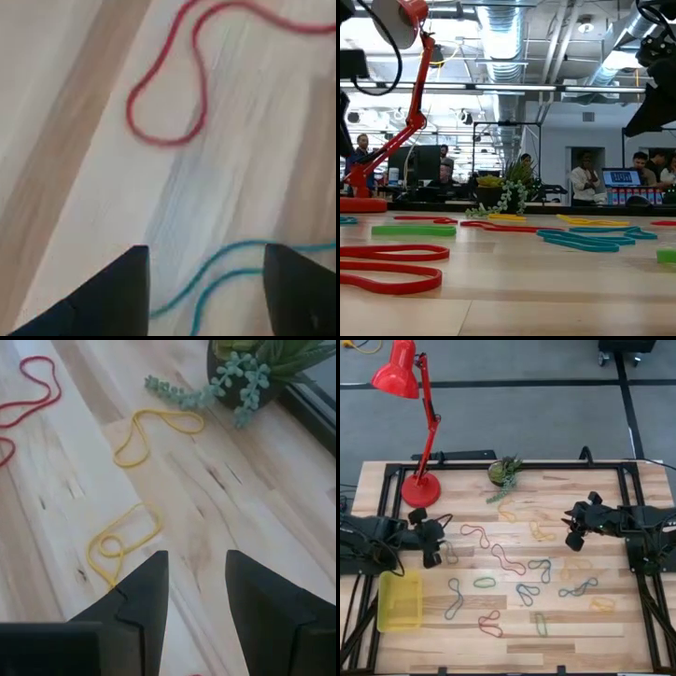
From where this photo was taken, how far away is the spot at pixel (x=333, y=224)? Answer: 185 millimeters
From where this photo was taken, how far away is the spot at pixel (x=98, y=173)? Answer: 216 millimeters
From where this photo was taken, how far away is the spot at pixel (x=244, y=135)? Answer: 205 millimeters
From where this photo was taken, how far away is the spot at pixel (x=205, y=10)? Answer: 226 millimeters
